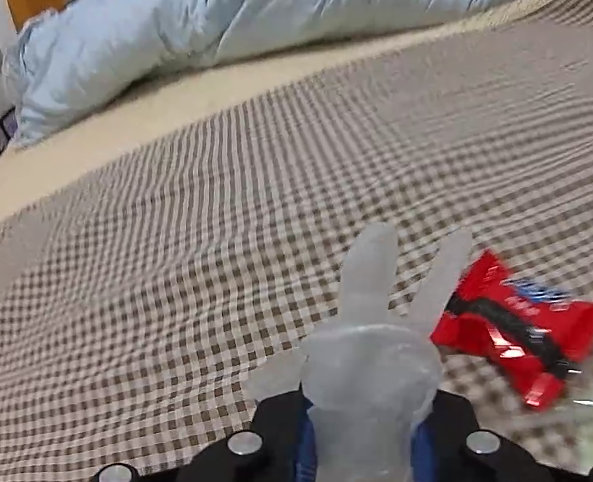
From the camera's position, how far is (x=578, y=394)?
7.25 inches

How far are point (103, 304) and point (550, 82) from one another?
547 millimetres

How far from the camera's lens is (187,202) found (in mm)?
461

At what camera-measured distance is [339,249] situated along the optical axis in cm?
33.0

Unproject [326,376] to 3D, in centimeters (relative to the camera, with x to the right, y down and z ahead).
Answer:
(0.6, 3.1, 9.6)

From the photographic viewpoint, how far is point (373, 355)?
9.5cm

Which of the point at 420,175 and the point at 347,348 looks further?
the point at 420,175

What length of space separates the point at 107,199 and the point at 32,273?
0.463 feet

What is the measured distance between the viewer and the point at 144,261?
0.41m

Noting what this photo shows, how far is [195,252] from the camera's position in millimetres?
388

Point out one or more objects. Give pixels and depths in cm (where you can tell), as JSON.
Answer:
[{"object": "clear plastic glove", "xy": [366, 385]}, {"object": "checked bedspread", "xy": [155, 315], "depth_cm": 34.4}]

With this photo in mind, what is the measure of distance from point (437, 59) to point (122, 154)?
501 millimetres

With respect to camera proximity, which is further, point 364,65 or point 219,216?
point 364,65

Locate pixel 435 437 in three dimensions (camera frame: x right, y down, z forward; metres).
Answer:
(0.028, 0.041, 0.079)

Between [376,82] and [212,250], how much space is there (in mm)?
321

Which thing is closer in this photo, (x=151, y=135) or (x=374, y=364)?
(x=374, y=364)

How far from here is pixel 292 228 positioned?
0.36 metres

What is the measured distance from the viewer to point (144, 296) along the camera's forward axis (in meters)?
0.37
